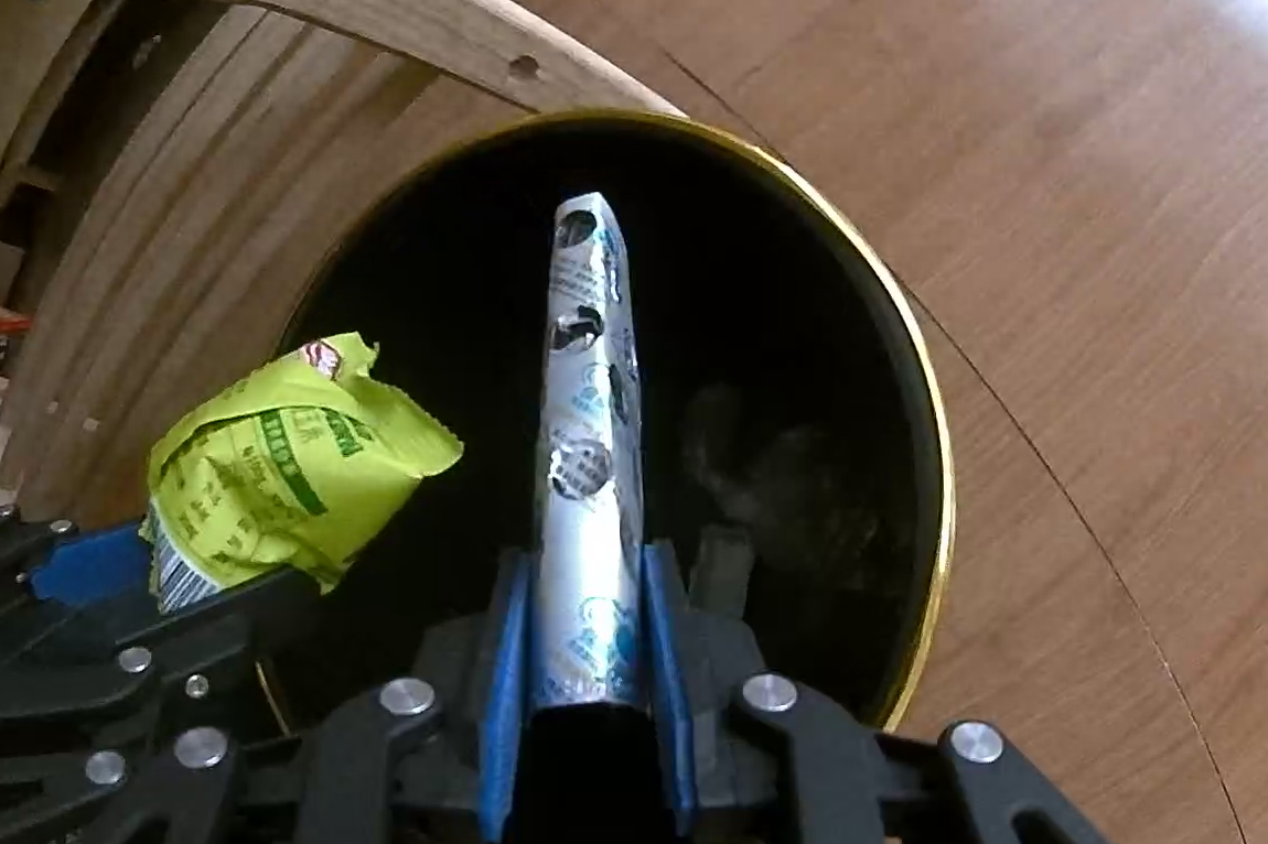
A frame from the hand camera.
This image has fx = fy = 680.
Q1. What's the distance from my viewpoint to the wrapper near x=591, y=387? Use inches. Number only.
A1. 4.8

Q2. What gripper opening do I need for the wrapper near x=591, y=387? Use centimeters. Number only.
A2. 1.7

